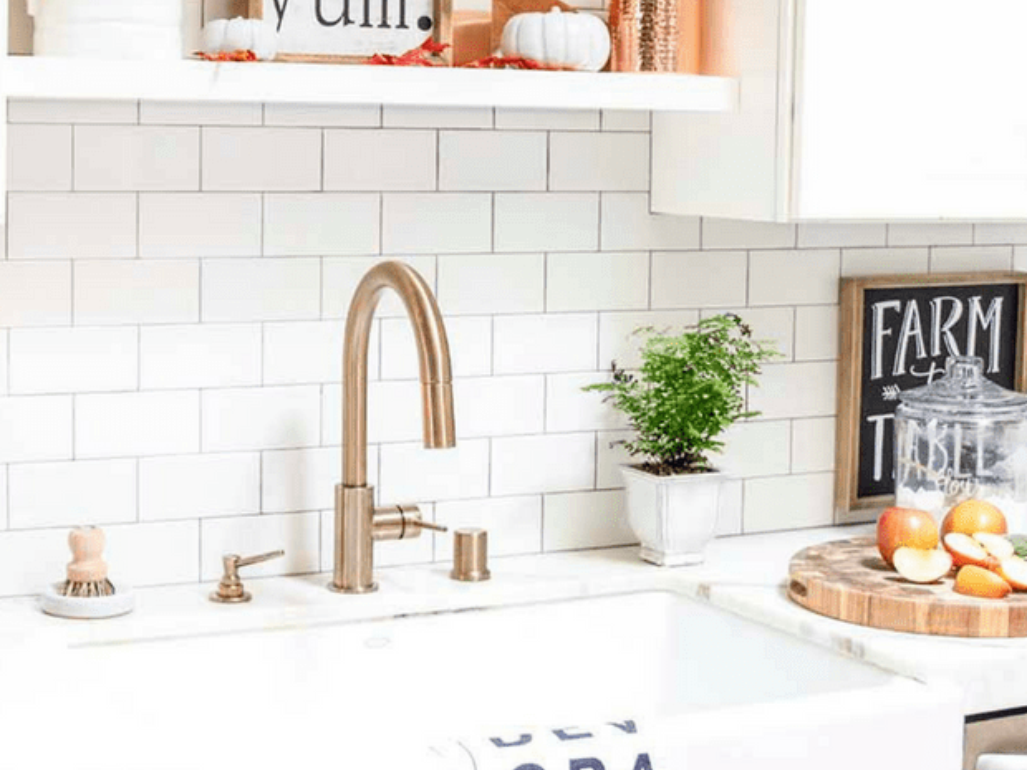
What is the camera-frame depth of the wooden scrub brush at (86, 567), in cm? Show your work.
Edge pixels: (39, 601), (132, 601)
True span across the line of sight ≈ 11.2 cm
Span in the image = 132 - 39 = 93 px
Focal length ≈ 1890 px
Distance from the camera = focal length · true span / span in the image = 1890 · 11.2 / 93 = 227.6 cm
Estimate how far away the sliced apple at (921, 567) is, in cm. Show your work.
Edge pixels: (892, 564), (952, 565)
True span across the line of sight ≈ 7.4 cm
Span in the image = √((952 - 892)² + (565 - 564)²) = 60 px
Distance from the camera = focal length · true span / span in the image = 1890 · 7.4 / 60 = 233.1 cm
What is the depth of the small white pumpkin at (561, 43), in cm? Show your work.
Edge pixels: (502, 32), (610, 44)
True span across the line of sight ≈ 13.7 cm
Span in the image = √((610 - 502)² + (44 - 32)²) = 109 px
Distance from the camera = focal length · true span / span in the image = 1890 · 13.7 / 109 = 237.6 cm
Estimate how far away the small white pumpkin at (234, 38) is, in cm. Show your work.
Edge pixels: (200, 36), (278, 38)
True span across the line of sight ≈ 9.2 cm
Span in the image = √((278 - 200)² + (38 - 36)²) = 78 px
Distance from the camera = focal length · true span / span in the image = 1890 · 9.2 / 78 = 222.9 cm
